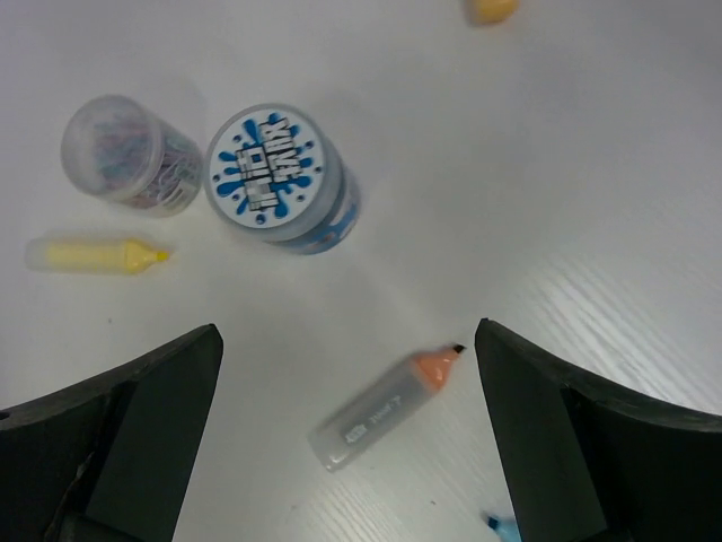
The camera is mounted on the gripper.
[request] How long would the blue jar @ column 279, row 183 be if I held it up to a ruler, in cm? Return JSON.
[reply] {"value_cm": 8.6}
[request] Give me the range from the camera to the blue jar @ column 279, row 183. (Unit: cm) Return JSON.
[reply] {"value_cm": 20.8}
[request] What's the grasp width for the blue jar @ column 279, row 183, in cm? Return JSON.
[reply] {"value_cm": 5.8}
